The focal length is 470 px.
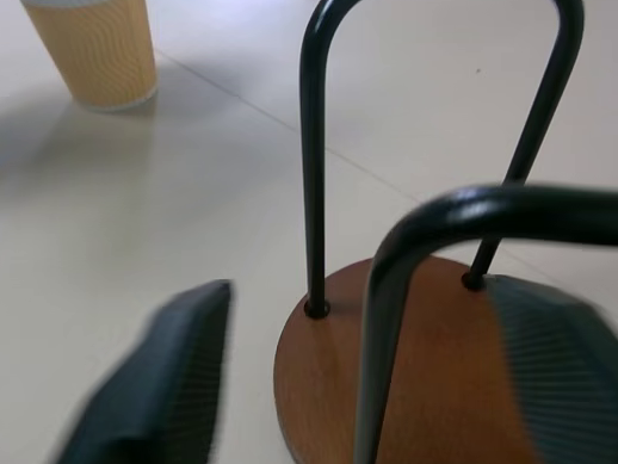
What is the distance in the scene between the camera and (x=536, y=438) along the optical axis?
3.21 inches

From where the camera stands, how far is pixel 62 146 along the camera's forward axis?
27.3 centimetres

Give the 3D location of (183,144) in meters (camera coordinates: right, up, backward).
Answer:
(-0.073, 0.051, -0.273)

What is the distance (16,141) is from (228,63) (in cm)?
14.9

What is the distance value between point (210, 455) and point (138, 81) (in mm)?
279

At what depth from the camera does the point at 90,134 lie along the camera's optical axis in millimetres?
282

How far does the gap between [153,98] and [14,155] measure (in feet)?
0.30

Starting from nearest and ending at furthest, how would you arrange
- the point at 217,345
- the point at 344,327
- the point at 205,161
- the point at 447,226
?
1. the point at 447,226
2. the point at 217,345
3. the point at 344,327
4. the point at 205,161

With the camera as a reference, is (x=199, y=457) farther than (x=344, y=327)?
No

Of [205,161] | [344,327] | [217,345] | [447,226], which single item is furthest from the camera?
[205,161]

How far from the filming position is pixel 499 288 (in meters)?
0.10

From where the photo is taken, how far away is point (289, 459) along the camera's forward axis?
14.7cm

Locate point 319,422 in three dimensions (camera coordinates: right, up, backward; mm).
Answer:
(3, -62, -153)

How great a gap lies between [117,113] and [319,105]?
23.4 cm

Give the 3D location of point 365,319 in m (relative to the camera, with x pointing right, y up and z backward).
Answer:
(0.009, -0.014, -0.078)

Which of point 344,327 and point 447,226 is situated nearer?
point 447,226

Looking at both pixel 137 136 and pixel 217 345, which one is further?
pixel 137 136

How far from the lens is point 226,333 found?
93 millimetres

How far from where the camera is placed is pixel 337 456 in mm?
145

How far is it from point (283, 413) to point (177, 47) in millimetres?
302

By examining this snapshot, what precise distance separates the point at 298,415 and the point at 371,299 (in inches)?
3.83

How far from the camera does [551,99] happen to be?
0.373 feet

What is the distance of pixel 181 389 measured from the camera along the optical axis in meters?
0.07
